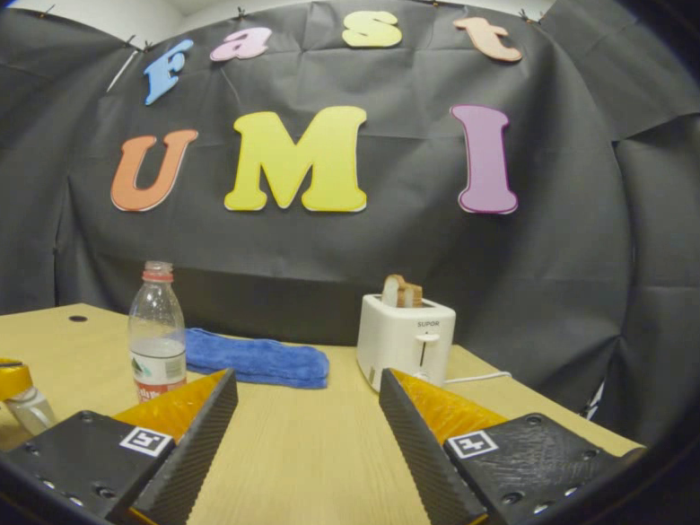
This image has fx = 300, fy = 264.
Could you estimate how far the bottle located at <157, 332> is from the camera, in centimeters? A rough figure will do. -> 22
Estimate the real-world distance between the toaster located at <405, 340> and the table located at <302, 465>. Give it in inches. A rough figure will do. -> 10
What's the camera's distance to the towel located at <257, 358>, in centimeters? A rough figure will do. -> 49
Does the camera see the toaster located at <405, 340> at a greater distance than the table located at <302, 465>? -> yes
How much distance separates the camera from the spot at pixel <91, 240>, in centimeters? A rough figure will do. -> 75
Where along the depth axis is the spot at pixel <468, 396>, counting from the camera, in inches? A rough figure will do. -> 16
